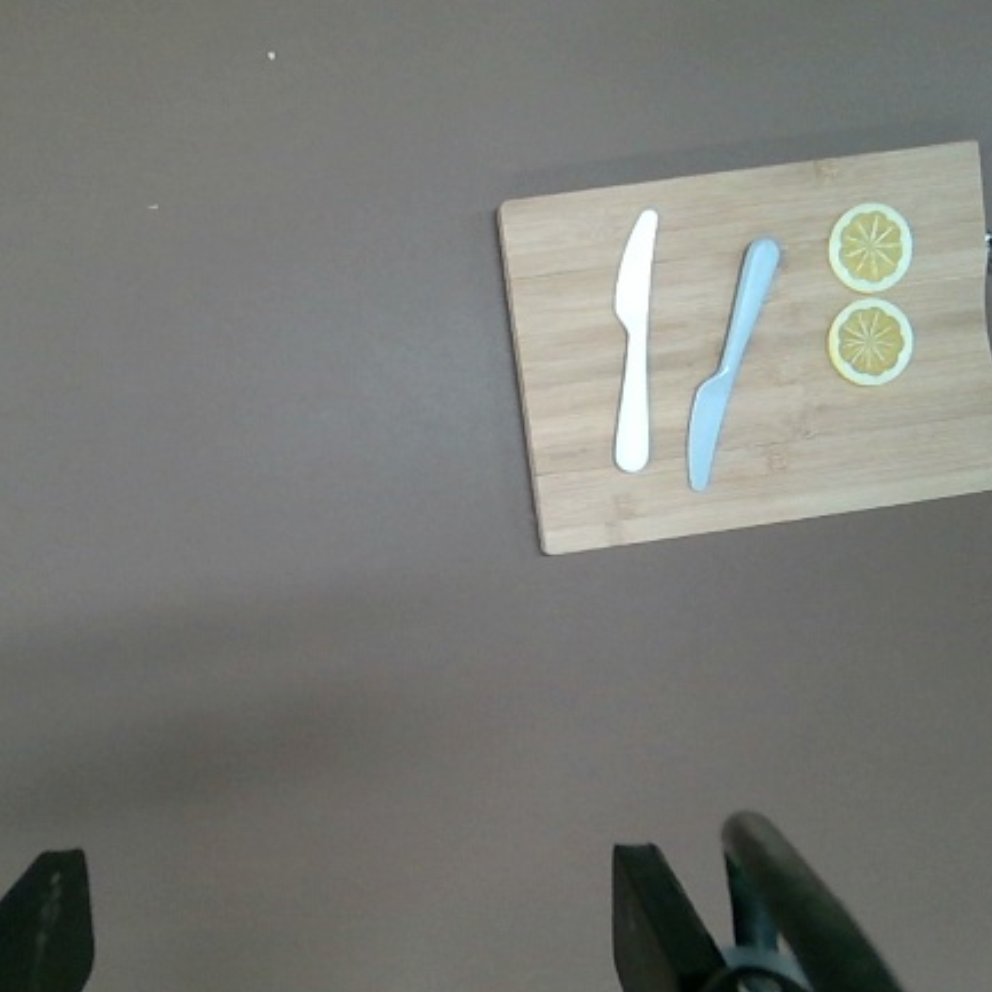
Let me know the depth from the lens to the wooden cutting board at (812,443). 60.3 centimeters
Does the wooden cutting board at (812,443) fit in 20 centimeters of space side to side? no
